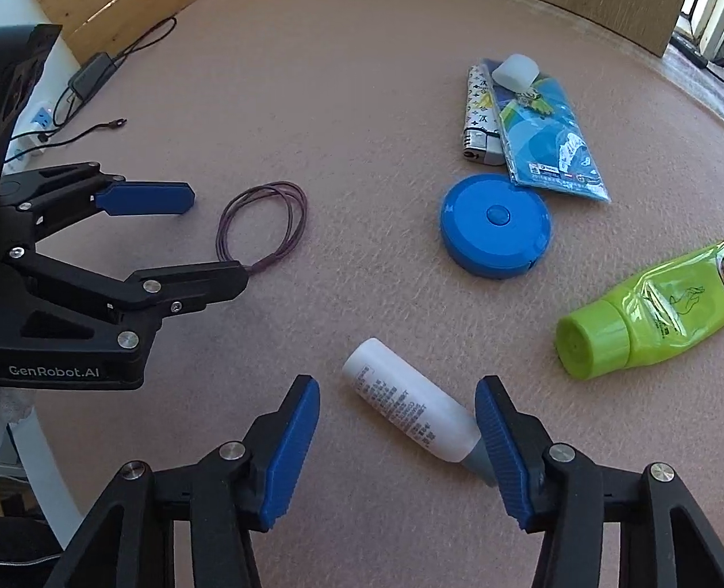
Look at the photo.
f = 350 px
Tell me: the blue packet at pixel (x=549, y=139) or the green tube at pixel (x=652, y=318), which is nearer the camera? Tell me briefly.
The green tube is closer to the camera.
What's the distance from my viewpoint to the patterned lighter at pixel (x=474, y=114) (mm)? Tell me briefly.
The camera is 169 mm from the patterned lighter at pixel (x=474, y=114).
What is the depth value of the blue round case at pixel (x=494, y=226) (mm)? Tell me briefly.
The camera is 140 mm from the blue round case at pixel (x=494, y=226).
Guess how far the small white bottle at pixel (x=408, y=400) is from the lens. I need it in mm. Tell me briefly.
Maybe 117 mm.
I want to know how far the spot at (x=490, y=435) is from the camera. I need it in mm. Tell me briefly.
The spot at (x=490, y=435) sits about 95 mm away.
